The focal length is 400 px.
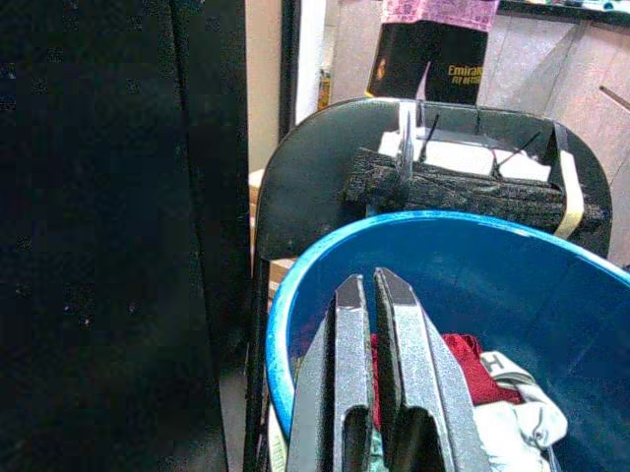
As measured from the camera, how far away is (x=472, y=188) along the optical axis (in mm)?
391

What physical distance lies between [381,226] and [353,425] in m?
0.30

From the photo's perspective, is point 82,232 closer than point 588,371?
Yes

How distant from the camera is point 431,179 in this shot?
38.9cm

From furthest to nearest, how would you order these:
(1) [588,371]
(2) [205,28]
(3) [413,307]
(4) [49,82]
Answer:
(1) [588,371] > (2) [205,28] > (4) [49,82] > (3) [413,307]

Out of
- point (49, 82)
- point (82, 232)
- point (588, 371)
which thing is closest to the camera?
point (49, 82)

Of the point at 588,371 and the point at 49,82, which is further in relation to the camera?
the point at 588,371

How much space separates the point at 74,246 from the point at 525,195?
1.252ft

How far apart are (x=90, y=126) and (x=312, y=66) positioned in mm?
968

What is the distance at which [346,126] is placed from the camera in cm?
44.2

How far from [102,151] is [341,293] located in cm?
16.7

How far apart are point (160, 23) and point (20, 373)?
0.19 m

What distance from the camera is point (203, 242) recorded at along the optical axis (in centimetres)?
35.0

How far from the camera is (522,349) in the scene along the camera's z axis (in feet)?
1.33

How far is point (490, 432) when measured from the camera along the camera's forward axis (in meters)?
0.35

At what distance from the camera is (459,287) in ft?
1.34

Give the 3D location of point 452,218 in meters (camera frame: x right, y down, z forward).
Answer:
(0.128, -0.017, 0.376)

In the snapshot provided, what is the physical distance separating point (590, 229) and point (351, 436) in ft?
1.39

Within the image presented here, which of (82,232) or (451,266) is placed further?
(451,266)

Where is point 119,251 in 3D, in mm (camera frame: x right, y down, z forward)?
(-115, 9, 231)

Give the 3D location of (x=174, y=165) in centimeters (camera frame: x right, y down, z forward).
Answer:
(-9.0, -4.5, 25.4)

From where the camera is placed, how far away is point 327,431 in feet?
0.22

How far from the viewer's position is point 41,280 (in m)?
0.19
